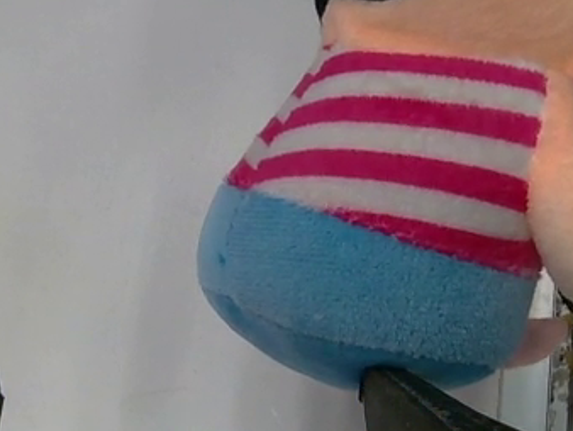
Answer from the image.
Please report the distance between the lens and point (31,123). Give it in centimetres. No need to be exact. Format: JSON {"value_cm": 38}
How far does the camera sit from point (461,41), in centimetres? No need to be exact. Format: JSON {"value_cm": 14}
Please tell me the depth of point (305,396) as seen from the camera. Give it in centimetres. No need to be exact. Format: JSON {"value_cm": 27}
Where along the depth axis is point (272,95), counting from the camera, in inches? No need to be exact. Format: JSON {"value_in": 13}
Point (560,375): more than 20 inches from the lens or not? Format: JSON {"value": false}
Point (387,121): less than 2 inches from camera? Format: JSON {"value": false}
